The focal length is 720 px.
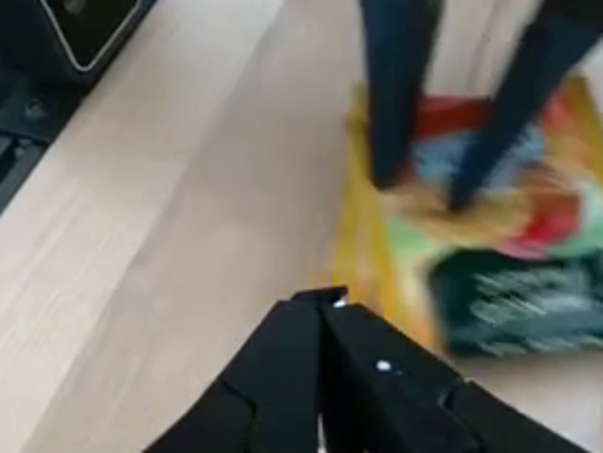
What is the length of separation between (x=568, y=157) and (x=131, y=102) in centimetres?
12.7

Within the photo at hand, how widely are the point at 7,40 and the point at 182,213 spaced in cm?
7.5

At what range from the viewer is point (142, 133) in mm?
211

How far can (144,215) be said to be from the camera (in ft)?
0.64

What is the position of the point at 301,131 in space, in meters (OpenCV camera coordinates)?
(-0.001, -0.028, 0.208)

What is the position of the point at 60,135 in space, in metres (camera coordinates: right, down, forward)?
(-0.074, -0.028, 0.212)

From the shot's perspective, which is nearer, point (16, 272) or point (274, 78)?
point (16, 272)

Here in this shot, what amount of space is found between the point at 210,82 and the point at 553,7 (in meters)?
0.10

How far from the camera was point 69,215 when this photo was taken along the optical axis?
0.20 meters

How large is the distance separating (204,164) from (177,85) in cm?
3.5

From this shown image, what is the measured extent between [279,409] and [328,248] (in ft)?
0.39

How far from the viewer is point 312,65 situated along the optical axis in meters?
0.22

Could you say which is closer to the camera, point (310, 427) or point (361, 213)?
point (310, 427)

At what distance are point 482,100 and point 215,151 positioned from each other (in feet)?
0.26

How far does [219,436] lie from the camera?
0.209 ft

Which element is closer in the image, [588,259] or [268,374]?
[268,374]

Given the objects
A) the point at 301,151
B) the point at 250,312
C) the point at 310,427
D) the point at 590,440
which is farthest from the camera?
the point at 301,151

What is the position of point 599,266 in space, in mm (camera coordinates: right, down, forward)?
(69, 9, 172)

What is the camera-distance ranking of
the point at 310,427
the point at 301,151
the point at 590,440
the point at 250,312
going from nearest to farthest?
the point at 310,427
the point at 590,440
the point at 250,312
the point at 301,151

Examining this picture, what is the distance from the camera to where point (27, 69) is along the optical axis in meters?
0.21

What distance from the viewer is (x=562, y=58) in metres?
0.17

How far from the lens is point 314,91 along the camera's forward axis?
0.22 meters

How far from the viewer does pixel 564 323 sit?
0.544 feet
